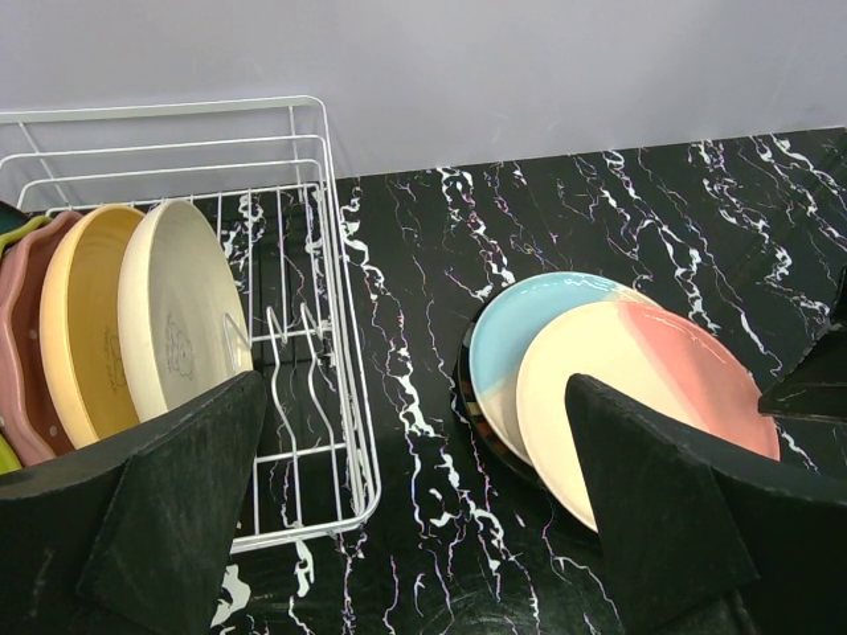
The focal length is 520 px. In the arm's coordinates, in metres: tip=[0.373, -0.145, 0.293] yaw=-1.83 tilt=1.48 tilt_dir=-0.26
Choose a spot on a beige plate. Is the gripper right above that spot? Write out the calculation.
Beige plate: pixel (178, 296)
Where the gripper would land: (394, 568)
Offset right in the picture ≈ -0.152 m
Offset up in the picture ≈ 0.138 m
Picture right, in the arm's axes = (cos(yaw), sin(yaw)) = (cos(-1.83), sin(-1.83)) = (-0.256, -0.967)
Picture up, in the arm's axes = (-sin(yaw), cos(yaw)) = (0.967, -0.256)
Move = offset right × picture right + offset up × picture up = -0.152 × (-0.256, -0.967) + 0.138 × (0.967, -0.256) = (0.172, 0.112) m
Goal = tip + move = (0.373, -0.145) + (0.172, 0.112) = (0.545, -0.033) m
Distance to move = √(0.172² + 0.112²) = 0.205 m
Lined up (within 0.02 m)? 0.205 ≥ 0.02, so no
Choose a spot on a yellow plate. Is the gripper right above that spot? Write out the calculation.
Yellow plate: pixel (81, 347)
Where the gripper would land: (394, 568)
Offset right in the picture ≈ -0.164 m
Offset up in the picture ≈ 0.065 m
Picture right, in the arm's axes = (cos(yaw), sin(yaw)) = (cos(-1.83), sin(-1.83)) = (-0.256, -0.967)
Picture up, in the arm's axes = (-sin(yaw), cos(yaw)) = (0.967, -0.256)
Move = offset right × picture right + offset up × picture up = -0.164 × (-0.256, -0.967) + 0.065 × (0.967, -0.256) = (0.105, 0.142) m
Goal = tip + move = (0.373, -0.145) + (0.105, 0.142) = (0.478, -0.003) m
Distance to move = √(0.105² + 0.142²) = 0.177 m
Lined up (within 0.02 m)? 0.177 ≥ 0.02, so no
